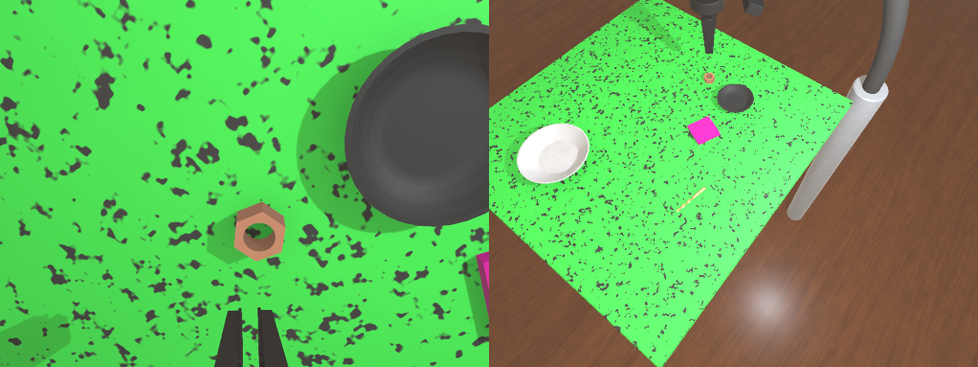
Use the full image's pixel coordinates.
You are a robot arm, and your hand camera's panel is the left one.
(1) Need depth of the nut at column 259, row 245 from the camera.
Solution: 20.9 cm
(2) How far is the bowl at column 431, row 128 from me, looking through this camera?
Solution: 18.7 cm
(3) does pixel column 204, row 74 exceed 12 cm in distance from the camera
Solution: yes
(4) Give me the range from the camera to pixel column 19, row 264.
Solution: 22.5 cm
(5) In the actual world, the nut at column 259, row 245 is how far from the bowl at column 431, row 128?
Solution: 10.5 cm
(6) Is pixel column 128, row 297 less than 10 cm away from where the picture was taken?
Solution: no
